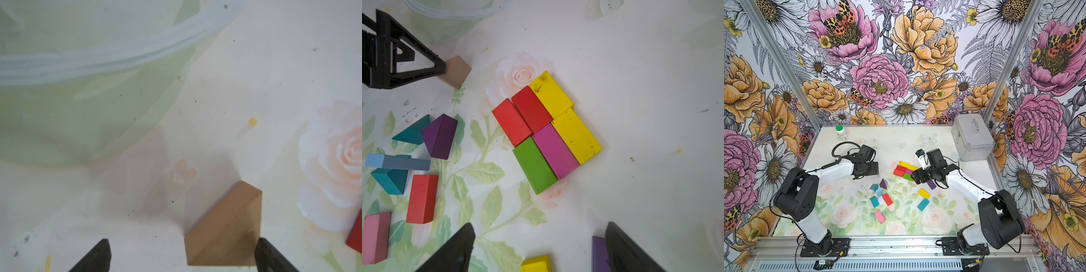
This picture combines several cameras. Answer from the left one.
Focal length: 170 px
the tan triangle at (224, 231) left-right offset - right: 2 centimetres
